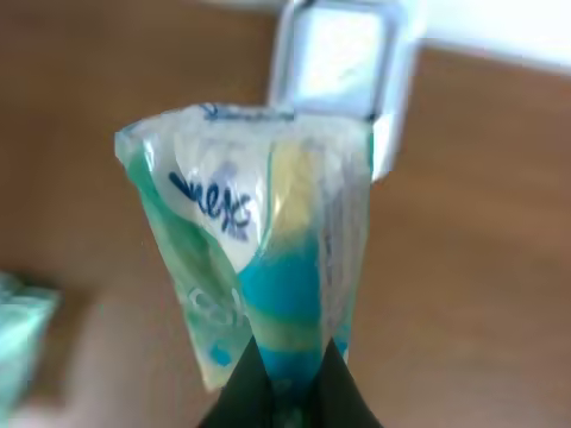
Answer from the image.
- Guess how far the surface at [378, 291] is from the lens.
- Looks like 31.0 centimeters.
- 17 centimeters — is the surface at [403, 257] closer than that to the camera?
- No.
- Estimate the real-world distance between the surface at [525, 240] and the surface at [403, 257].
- approx 9.2 centimeters
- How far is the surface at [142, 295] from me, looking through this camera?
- It's 35.3 centimeters away.
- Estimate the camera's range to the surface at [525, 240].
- 29.2 centimeters, roughly.
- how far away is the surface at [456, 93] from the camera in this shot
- Roughly 31.7 centimeters.
